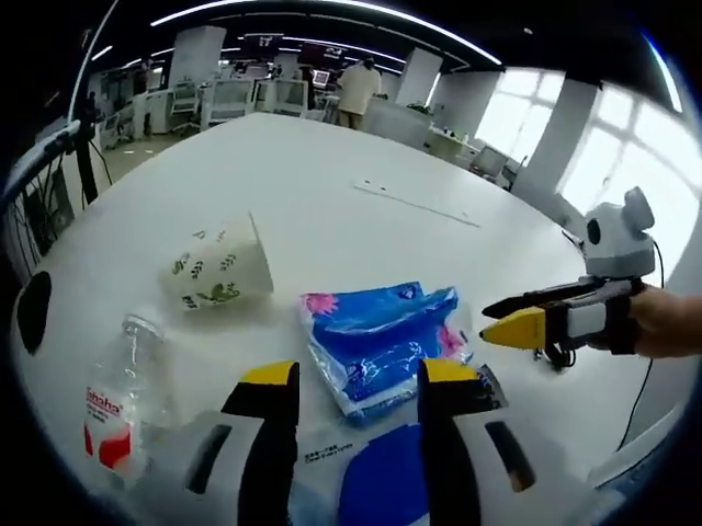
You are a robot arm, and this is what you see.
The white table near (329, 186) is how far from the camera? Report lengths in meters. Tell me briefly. Maybe 0.368 m.
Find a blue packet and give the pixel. (378, 345)
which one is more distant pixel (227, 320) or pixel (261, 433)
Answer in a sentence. Pixel (227, 320) lies farther out.
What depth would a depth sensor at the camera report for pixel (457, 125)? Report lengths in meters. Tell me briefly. Close to 4.222 m.
